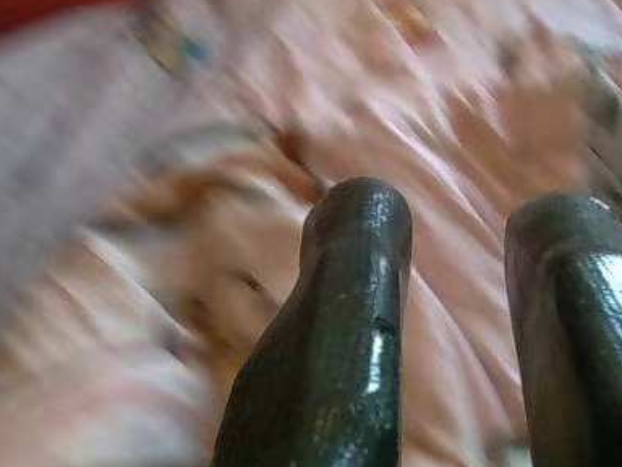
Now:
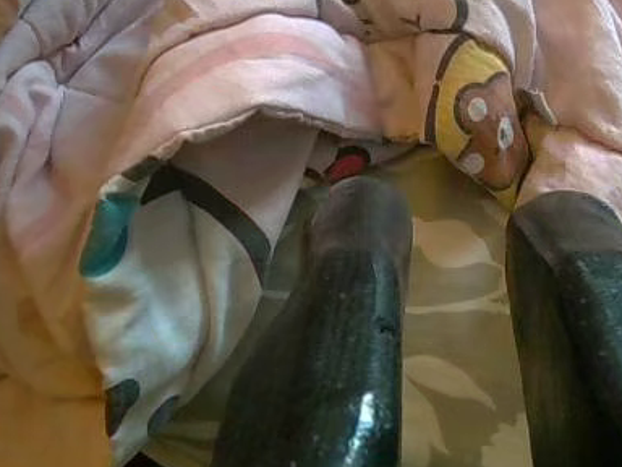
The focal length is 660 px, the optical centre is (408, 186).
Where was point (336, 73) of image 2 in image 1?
[174, 408]
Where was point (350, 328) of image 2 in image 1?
on the gripper
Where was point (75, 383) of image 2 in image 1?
out of view
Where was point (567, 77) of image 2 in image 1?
[404, 387]
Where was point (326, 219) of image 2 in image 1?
on the gripper
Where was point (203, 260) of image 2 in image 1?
out of view
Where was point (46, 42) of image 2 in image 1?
out of view
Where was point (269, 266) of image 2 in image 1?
out of view
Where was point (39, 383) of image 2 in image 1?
out of view
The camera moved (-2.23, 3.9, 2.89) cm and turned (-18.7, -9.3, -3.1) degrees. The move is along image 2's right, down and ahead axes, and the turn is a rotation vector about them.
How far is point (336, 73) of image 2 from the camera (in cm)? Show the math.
In image 1: (174, 408)
Lens distortion: small
With the camera's turn undone = (174, 408) rotated by (18.7, 9.3, 3.1) degrees = (293, 171)
Parallax in y = 171 − 73 = 98 px
Pixels from centre = 171 − 186 = -15 px
Depth = (focal length × move down − pixels from centre × move ahead) ÷ parallax = (660 × 3.9 − (-15) × 2.89) ÷ 98 = (2574 − (-43.35)) ÷ 98 = 2617.35 ÷ 98 = 26.7 cm
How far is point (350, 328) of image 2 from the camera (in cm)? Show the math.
In image 1: it moves with the camera, so can't triangulate
Depth by eye ≈ 6.5 cm
